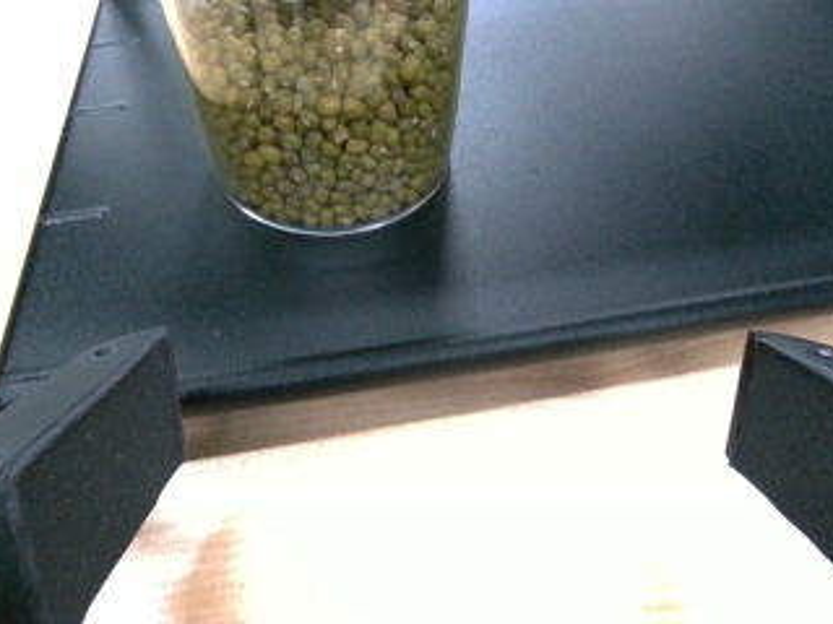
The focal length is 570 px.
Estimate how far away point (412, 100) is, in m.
0.120
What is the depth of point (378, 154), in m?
0.124
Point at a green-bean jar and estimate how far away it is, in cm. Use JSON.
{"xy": [316, 110], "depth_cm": 11.3}
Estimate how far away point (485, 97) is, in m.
0.173
